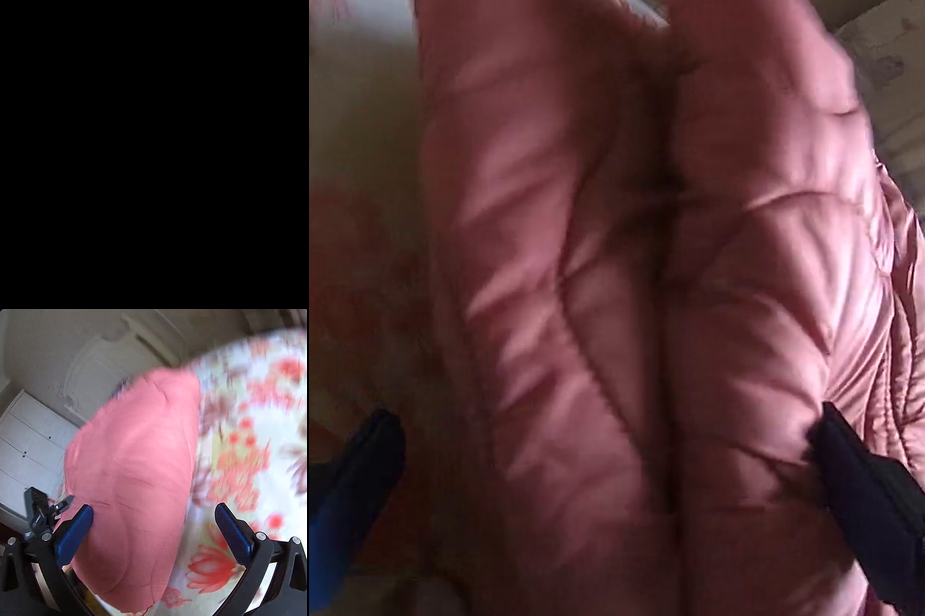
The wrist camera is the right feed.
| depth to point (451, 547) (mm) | 110 |
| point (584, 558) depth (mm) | 80 |
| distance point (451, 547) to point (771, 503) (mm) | 82 |
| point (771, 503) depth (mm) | 87 |
